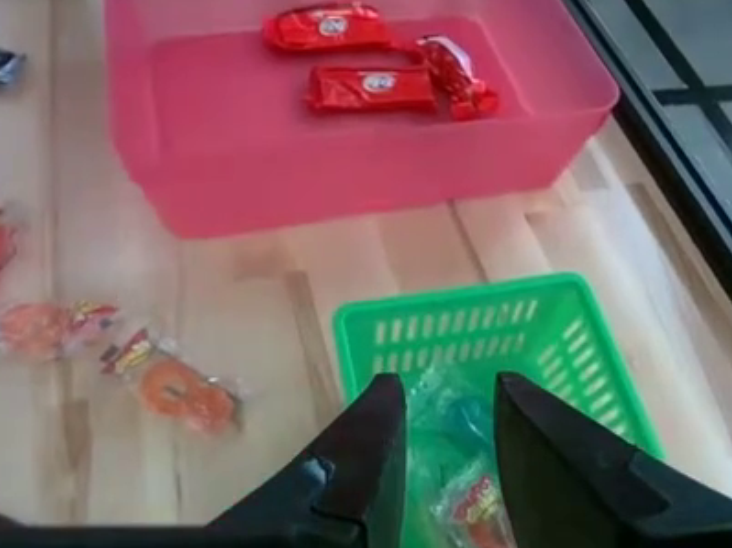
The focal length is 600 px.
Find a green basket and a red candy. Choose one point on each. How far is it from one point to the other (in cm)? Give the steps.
Green basket: at (521, 325), depth: about 27.8 cm
Red candy: at (329, 26), depth: about 39.2 cm
Difference across the image: about 21.9 cm
Depth difference = 39.2 - 27.8 = 11.4 cm
Total distance = sqrt(difference across the image^2 + depth difference^2) = sqrt(21.9^2 + 11.4^2) = 24.7 cm
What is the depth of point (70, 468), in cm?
25.0
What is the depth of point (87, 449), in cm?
25.5
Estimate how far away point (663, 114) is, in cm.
38.5
